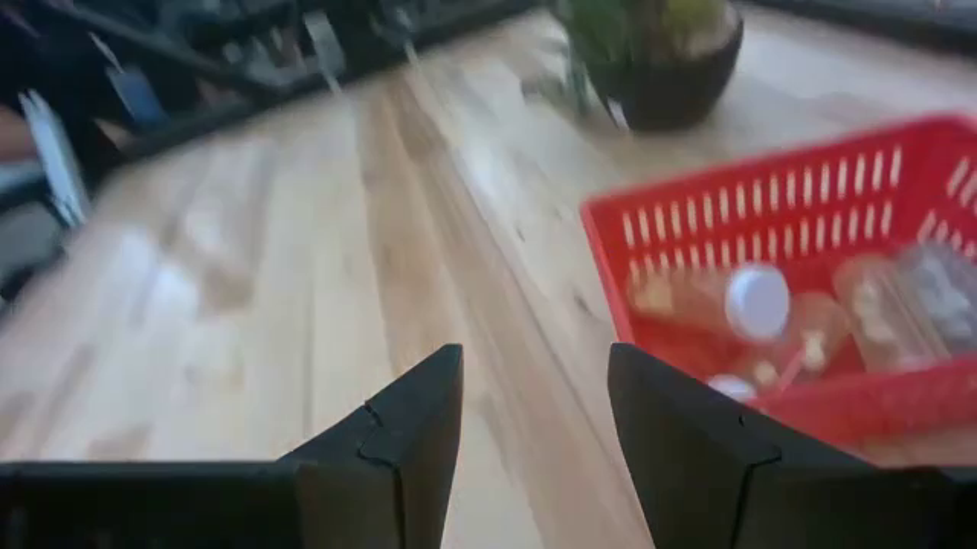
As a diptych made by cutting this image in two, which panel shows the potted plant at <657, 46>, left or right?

right

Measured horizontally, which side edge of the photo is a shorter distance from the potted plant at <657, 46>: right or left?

right

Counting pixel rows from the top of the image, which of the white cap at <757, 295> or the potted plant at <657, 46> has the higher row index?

the white cap

